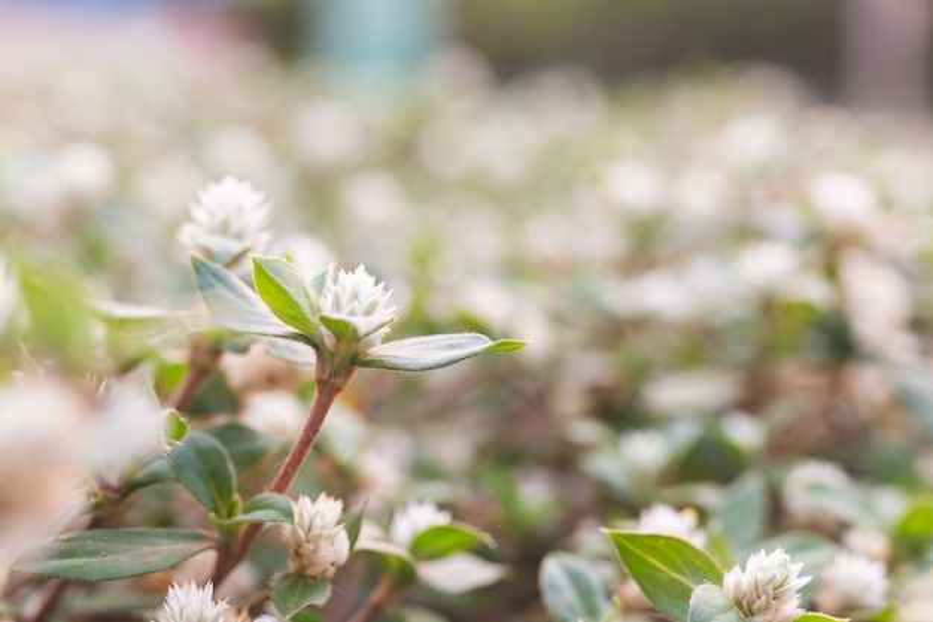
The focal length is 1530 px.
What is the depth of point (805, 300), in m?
0.471
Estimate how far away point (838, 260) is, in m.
0.513
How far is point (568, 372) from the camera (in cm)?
50.9
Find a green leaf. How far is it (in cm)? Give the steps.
Location: (115, 554)
Edges: (17, 567), (212, 542)
Size in the image = sqrt((212 - 17)**2 + (567 - 542)**2) = 197 px
Physical size ~ 3.8 cm
Distance = focal length * physical size / size in the image = 1530 * 3.8 / 197 = 29.5 cm
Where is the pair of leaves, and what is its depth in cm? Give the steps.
Location: (303, 316)
Edges: (198, 284), (523, 346)
Size in the image = sqrt((523 - 198)**2 + (346 - 284)**2) = 331 px
Physical size ~ 6.5 cm
Distance = focal length * physical size / size in the image = 1530 * 6.5 / 331 = 30.0 cm
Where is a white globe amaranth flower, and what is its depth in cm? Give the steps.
Location: (227, 221)
Edges: (182, 242), (266, 202)
Size in the image = sqrt((266 - 182)**2 + (242 - 202)**2) = 93 px
Physical size ~ 2.1 cm
Distance = focal length * physical size / size in the image = 1530 * 2.1 / 93 = 34.5 cm
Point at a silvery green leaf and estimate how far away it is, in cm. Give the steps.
Location: (432, 351)
Edges: (359, 360), (525, 342)
Size in the image = sqrt((525 - 359)**2 + (360 - 342)**2) = 167 px
Physical size ~ 3.3 cm
Distance = focal length * physical size / size in the image = 1530 * 3.3 / 167 = 30.2 cm
